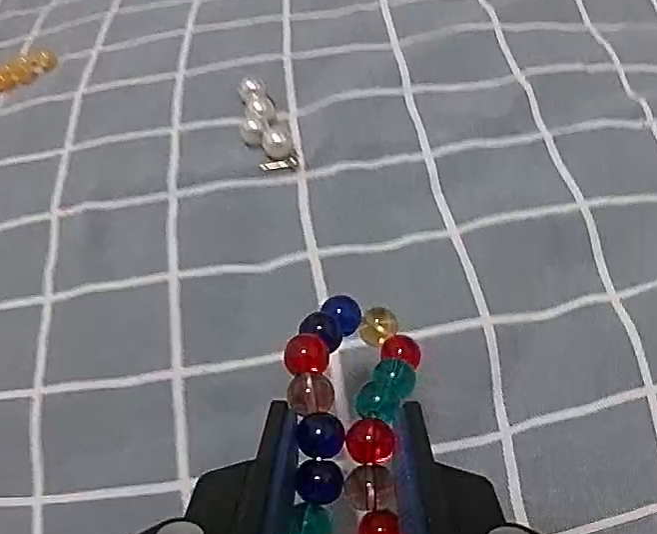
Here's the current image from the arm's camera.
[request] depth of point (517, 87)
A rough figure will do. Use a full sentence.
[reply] Point (517, 87) has a depth from the camera of 24 centimeters.
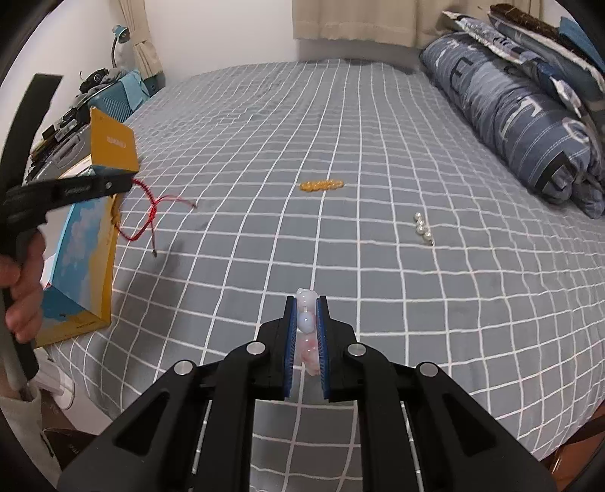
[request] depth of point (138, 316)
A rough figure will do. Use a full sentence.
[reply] Point (138, 316) has a depth from the camera of 22 centimeters.
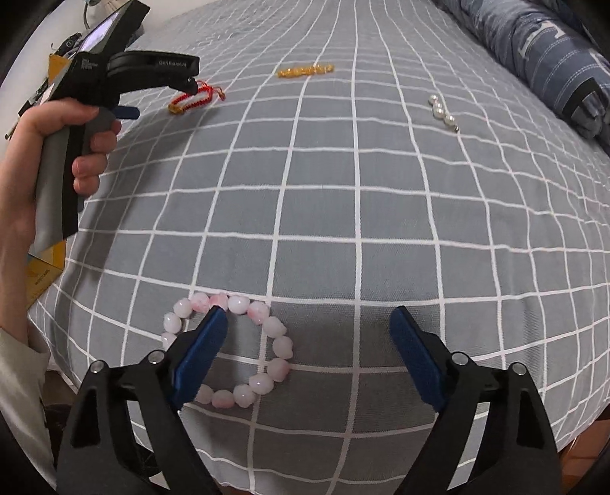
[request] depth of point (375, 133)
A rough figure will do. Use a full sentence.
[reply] Point (375, 133) has a depth from the camera of 17 centimeters.
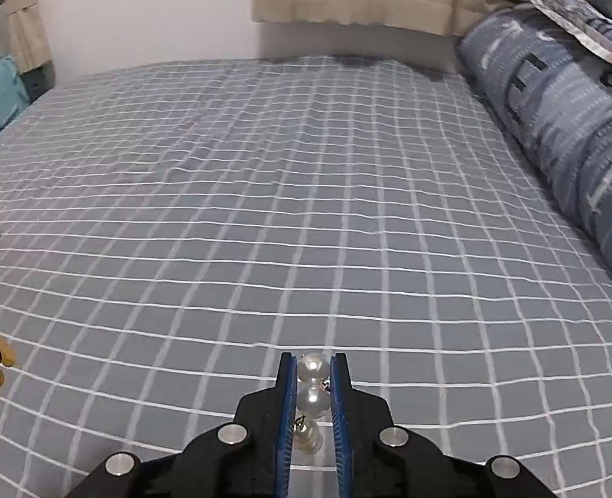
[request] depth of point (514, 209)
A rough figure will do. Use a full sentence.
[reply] Point (514, 209) has a depth from the camera of 51 centimeters.
